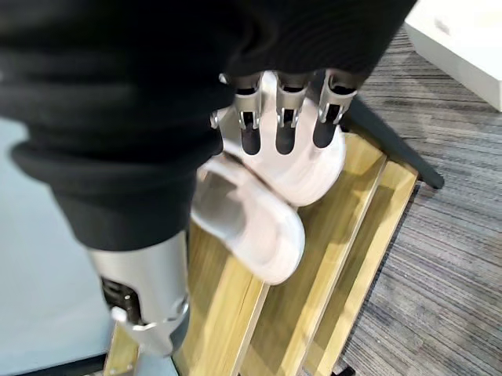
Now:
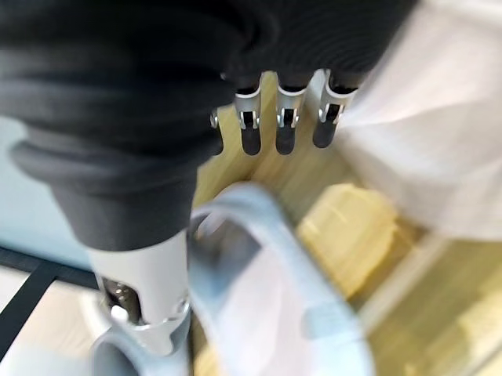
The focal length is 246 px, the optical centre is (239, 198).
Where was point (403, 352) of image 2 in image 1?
[285, 331]
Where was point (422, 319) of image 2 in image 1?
[289, 311]
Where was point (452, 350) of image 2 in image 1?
[304, 324]
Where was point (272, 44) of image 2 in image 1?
on the gripper
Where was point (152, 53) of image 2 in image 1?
on the gripper
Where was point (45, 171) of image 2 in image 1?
on the gripper
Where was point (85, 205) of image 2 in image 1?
on the gripper
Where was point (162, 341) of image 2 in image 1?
on the gripper
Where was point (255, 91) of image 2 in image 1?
on the gripper
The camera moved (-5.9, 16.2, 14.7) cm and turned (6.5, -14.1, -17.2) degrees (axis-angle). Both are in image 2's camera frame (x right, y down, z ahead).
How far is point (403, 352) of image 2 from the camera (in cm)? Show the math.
Same point in image 1: (285, 331)
Lens distortion: small
Without the rotation = (285, 331) rotated by (-6.5, 14.1, 17.2) degrees = (304, 398)
Shift in x = 304 - 403 = -99 px
Pixels from centre = 304 - 239 = 65 px
Depth = (focal length · move right - pixels from centre · move ahead) / shift = (246 · (-5.9) - 65 · 14.7) / (-99) = (-1451.4 - 955.5) / (-99) = -2406.9 / (-99) = 24.3 cm
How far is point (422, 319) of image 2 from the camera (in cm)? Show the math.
Same point in image 1: (289, 311)
Lens distortion: small
Without the rotation = (289, 311) rotated by (-6.5, 14.1, 17.2) degrees = (315, 377)
Shift in x = 315 - 422 = -107 px
Pixels from centre = 315 - 239 = 76 px
Depth = (focal length · move right - pixels from centre · move ahead) / shift = (246 · (-5.9) - 76 · 14.7) / (-107) = (-1451.4 - 1117.2) / (-107) = -2568.6 / (-107) = 24.0 cm
